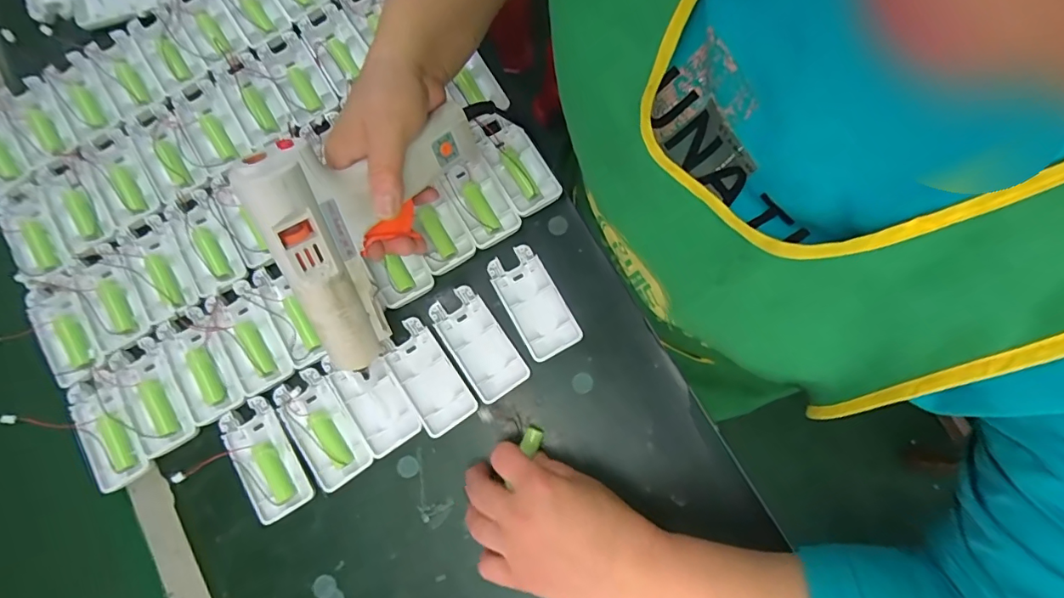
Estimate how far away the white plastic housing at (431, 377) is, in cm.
41.0
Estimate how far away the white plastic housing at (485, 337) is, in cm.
41.4
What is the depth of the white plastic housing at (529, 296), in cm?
42.0
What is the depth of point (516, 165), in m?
0.429
